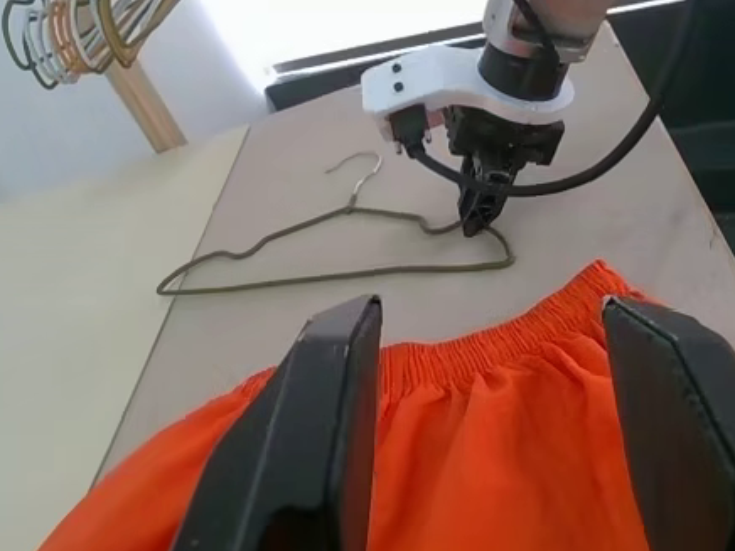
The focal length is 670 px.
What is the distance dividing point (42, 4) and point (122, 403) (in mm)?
417

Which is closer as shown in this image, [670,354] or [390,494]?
[670,354]

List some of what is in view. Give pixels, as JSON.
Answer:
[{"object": "thin dark wire hanger", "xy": [336, 241]}]

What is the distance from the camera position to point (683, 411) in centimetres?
6.9

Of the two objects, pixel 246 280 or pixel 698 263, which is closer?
pixel 698 263

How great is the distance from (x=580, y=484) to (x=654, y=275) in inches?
5.65

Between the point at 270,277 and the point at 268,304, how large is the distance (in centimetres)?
3.2

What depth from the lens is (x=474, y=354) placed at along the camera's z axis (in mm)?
356

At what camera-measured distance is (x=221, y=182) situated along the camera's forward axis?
0.67 metres

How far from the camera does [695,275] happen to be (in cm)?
35.2

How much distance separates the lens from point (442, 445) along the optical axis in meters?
0.32

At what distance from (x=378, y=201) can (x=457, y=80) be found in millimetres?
164

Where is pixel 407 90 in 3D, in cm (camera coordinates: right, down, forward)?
(2.3, -10.9, 39.1)

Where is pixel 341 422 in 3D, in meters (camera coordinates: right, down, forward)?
(-0.003, 0.015, 0.068)

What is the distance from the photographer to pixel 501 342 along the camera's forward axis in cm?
35.5

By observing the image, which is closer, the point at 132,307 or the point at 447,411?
the point at 447,411

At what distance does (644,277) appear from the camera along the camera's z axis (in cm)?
36.6

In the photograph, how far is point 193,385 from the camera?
0.45 m
